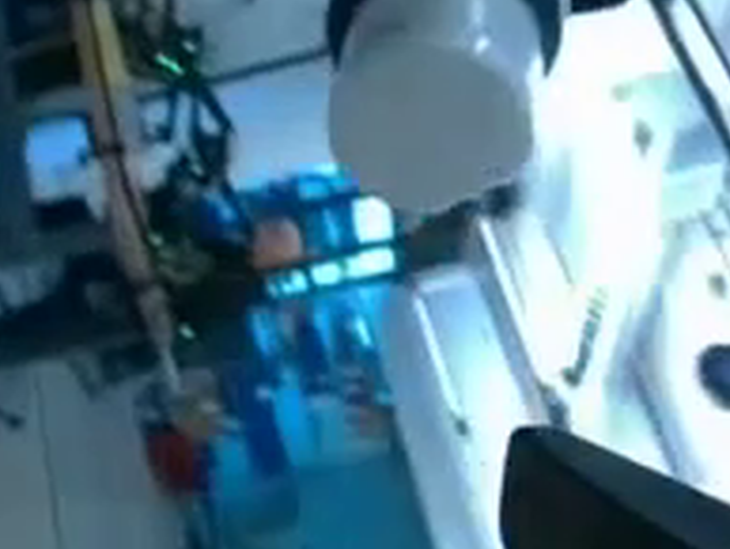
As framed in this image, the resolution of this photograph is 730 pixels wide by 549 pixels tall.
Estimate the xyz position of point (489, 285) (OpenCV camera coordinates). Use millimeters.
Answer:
(402, 40, 4452)

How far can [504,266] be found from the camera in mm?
4488

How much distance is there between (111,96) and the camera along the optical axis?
356.2cm

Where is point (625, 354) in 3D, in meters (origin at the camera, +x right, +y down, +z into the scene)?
(0.835, 0.266, 4.408)

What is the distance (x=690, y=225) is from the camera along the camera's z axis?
419.3cm

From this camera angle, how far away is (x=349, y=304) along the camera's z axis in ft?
13.666

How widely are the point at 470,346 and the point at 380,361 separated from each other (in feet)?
1.135

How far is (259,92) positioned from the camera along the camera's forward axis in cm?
403.5

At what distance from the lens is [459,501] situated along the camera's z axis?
403.2 centimetres

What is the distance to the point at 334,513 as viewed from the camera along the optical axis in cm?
393.9

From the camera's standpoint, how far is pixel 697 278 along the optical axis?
416.6cm

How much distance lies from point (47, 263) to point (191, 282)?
1.569ft

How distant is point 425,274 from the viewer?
435.2cm

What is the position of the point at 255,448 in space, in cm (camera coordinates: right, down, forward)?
(-35.7, 55.3, 394.9)

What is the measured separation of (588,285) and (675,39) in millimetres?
1066
